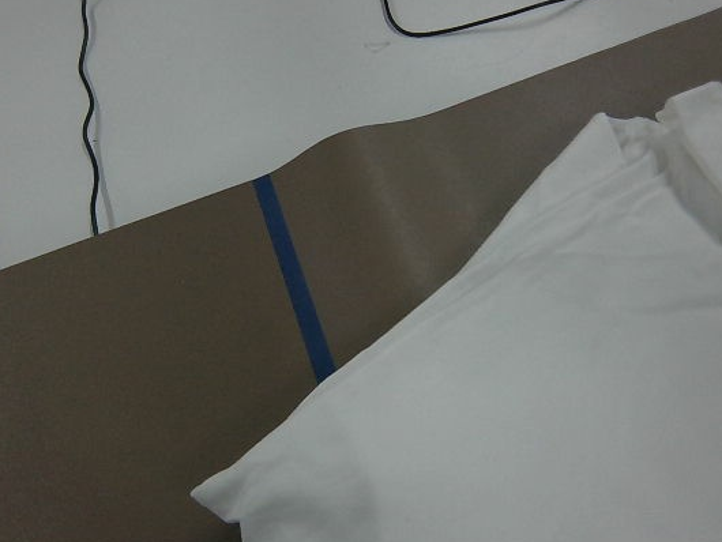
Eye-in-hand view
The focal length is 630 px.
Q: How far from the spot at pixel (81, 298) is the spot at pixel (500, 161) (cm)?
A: 23.1
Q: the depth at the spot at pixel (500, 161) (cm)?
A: 33.4
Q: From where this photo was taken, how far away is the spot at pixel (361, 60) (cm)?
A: 52.8
